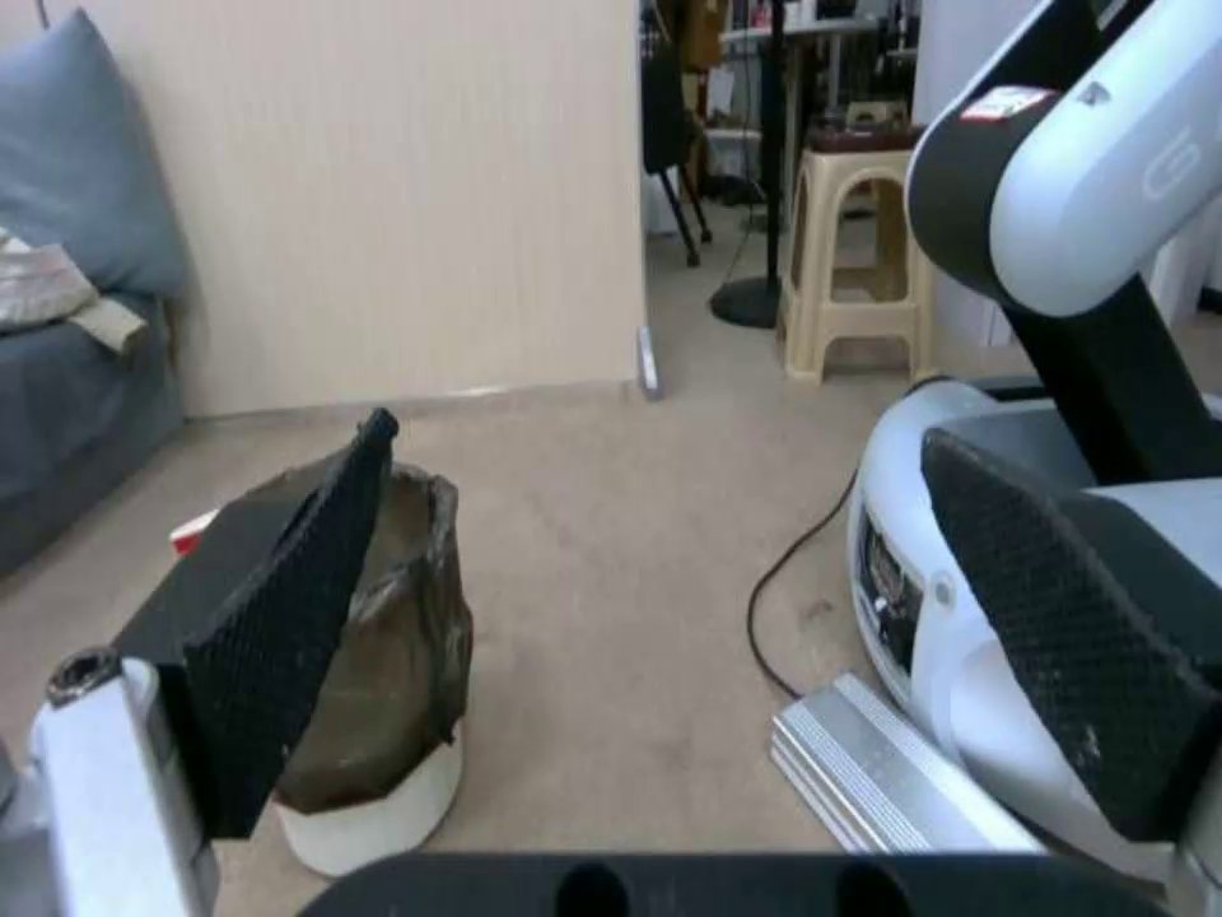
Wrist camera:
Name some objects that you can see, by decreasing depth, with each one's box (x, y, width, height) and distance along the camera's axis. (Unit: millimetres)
1. beige plastic stool: [776, 129, 157, 254]; 1561 mm
2. blue-gray pillow: [0, 10, 186, 288]; 1301 mm
3. gray sofa: [0, 11, 186, 563]; 1301 mm
4. trash bin: [274, 466, 198, 410]; 583 mm

